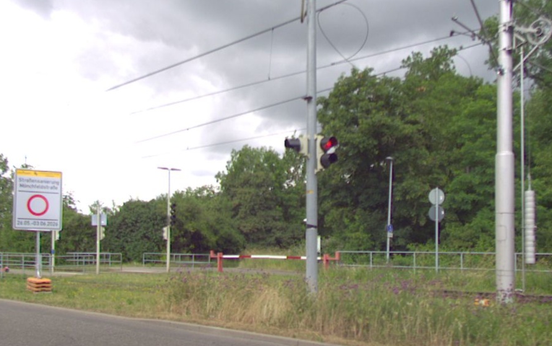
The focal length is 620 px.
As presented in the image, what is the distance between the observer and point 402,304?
28.1 feet

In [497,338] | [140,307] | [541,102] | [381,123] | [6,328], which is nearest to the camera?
[497,338]

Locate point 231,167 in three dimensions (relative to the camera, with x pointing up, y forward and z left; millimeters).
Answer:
(478, 67526, 4821)

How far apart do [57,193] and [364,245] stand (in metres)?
20.1

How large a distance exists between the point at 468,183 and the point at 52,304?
77.3 ft

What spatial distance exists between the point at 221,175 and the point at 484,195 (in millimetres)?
43698

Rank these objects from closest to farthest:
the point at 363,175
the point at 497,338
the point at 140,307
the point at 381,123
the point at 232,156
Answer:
the point at 497,338 < the point at 140,307 < the point at 381,123 < the point at 363,175 < the point at 232,156

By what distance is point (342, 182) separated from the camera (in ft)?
115

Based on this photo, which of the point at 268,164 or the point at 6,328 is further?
the point at 268,164

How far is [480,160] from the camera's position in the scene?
3077 cm

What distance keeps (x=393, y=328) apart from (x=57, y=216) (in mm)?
11504

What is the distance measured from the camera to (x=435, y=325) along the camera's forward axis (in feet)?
26.0

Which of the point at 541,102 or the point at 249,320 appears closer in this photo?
the point at 249,320

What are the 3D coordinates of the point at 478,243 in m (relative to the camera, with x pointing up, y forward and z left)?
(-3.30, 29.51, -9.63)

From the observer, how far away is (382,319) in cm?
850

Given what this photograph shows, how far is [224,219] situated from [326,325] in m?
45.6

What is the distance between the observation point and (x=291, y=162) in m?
70.7

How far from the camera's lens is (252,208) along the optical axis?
6155 centimetres

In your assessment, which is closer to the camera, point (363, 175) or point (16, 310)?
point (16, 310)

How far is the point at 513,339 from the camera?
7405 millimetres

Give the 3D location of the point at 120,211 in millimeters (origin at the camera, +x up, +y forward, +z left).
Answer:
(-2871, 47480, 12028)

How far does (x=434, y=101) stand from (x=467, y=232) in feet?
32.7

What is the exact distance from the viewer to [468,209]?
102ft
